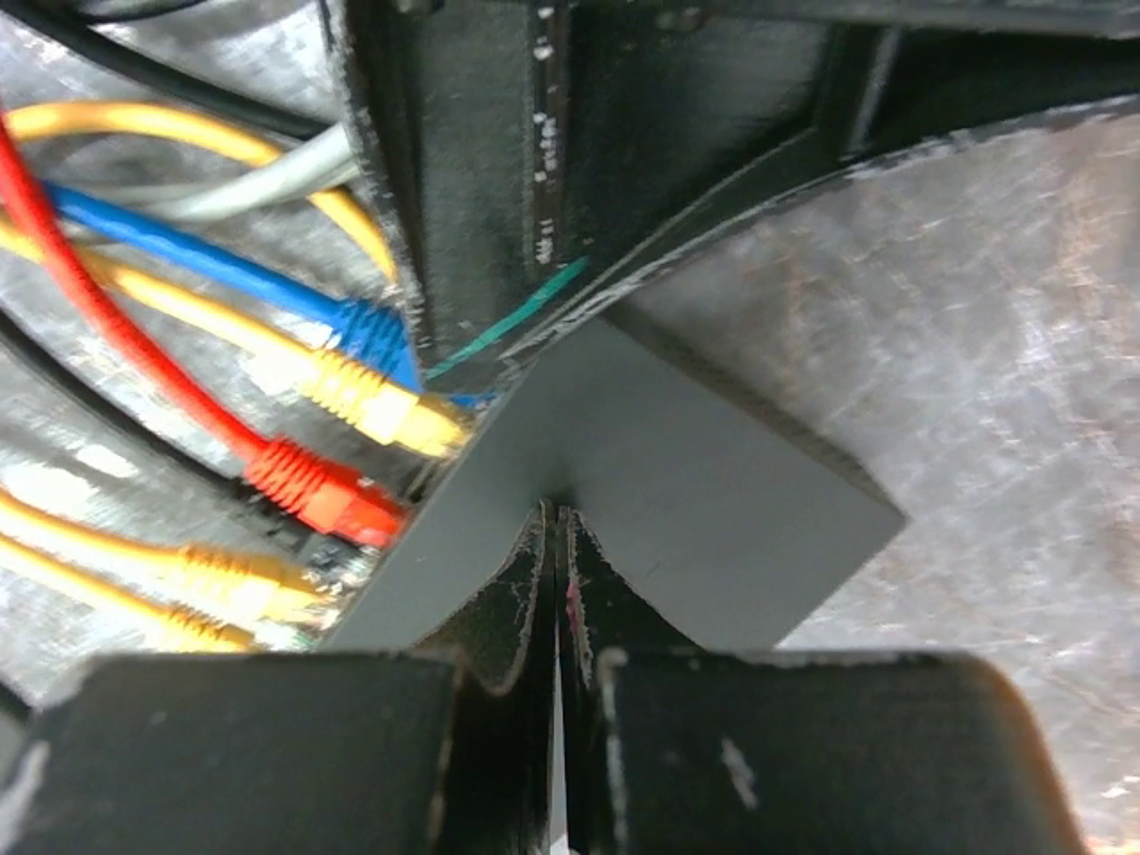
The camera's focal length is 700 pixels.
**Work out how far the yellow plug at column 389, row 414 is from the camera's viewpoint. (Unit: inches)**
The z-distance from the camera to the yellow plug at column 389, row 414 is 5.5 inches.

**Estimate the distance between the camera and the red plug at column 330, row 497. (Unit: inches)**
Seen from the camera, the red plug at column 330, row 497 lies at a depth of 6.0 inches.

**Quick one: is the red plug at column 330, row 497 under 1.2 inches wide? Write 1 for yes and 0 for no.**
1

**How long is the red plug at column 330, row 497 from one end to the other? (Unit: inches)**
The longest measurement of the red plug at column 330, row 497 is around 1.4 inches.

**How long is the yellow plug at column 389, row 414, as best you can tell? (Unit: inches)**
In the real world, the longest dimension of the yellow plug at column 389, row 414 is about 1.3 inches.

